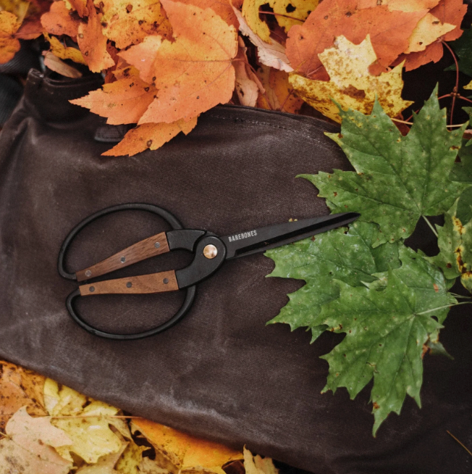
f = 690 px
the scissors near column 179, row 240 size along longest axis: 8.4 inches.
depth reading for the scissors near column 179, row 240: 19.5 inches.
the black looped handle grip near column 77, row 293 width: 3.8 inches.
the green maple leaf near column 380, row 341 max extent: 4.2 inches.
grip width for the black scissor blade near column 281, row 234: 0.6 inches.
